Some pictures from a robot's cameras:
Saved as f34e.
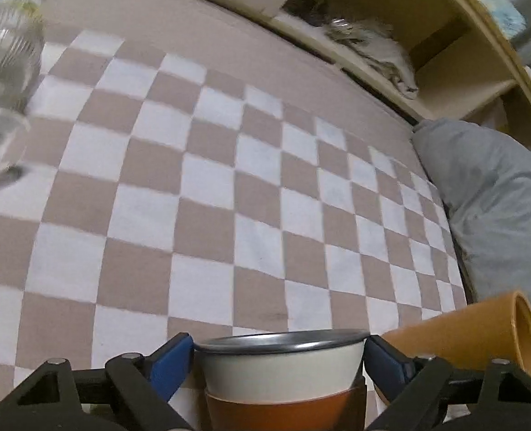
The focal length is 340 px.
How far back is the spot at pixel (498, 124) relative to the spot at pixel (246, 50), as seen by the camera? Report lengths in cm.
36.8 centimetres farther.

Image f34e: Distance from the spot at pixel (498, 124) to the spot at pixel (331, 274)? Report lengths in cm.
Approximately 90.6 centimetres.

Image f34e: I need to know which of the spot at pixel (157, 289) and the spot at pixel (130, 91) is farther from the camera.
The spot at pixel (130, 91) is further.

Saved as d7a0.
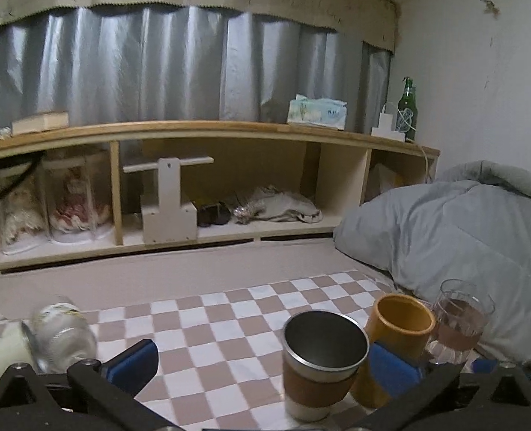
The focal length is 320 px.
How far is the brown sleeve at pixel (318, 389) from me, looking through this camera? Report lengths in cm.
25.3 centimetres or so.

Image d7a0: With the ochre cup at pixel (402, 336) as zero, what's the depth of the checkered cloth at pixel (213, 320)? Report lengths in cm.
Just about 16.9 centimetres.

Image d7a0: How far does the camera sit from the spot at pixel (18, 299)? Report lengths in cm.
Looks like 47.5 centimetres.

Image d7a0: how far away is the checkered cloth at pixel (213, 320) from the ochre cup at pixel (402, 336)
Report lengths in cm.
Estimated: 26.7 centimetres.

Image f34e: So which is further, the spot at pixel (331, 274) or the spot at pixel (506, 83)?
It's the spot at pixel (506, 83).

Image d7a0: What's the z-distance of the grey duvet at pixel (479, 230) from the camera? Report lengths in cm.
59.0 centimetres, roughly.

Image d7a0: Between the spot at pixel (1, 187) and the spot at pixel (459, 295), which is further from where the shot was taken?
The spot at pixel (1, 187) is deeper.

